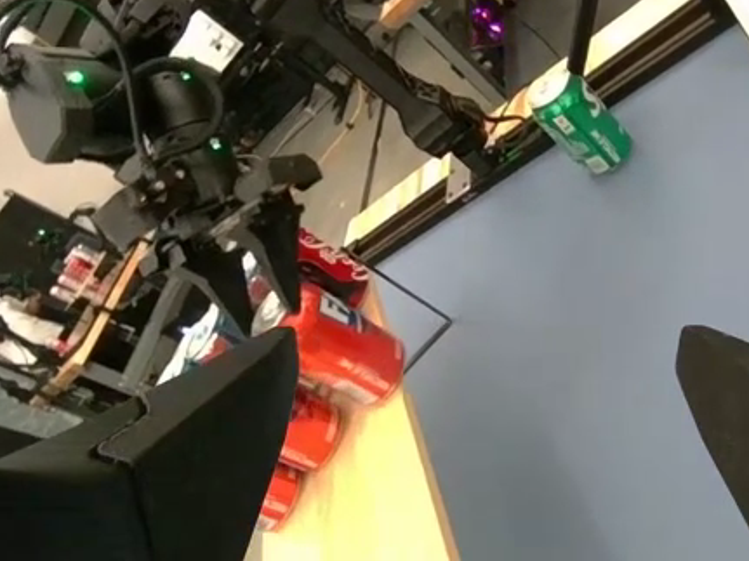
Would the jaws have to travel up or down in the wrist-cam image to be aimed directly at the orange can at x=310, y=447? Answer in a sentence.
Answer: In the wrist camera frame, the gripper points at the orange can at x=310, y=447 by going down.
Would the jaws have to travel up or down in the wrist-cam image to be aimed directly at the red can at x=351, y=353? Answer in a sentence.
Answer: In the wrist camera frame, the gripper points at the red can at x=351, y=353 by going down.
Along the direction of approach, how far does the orange can at x=310, y=447 lie ahead of the tips (centimetres)? Answer in a sentence.
Answer: Counting only the direction the gripper points, the orange can at x=310, y=447 is ahead of the jaw tips by 32.3 cm.
How far must I translate sideways so my jaws align with the orange can at x=310, y=447 (centimetres)? Answer in a sentence.
Answer: For the fingers to line up with the orange can at x=310, y=447, the hand should shift 12.7 cm to the left.
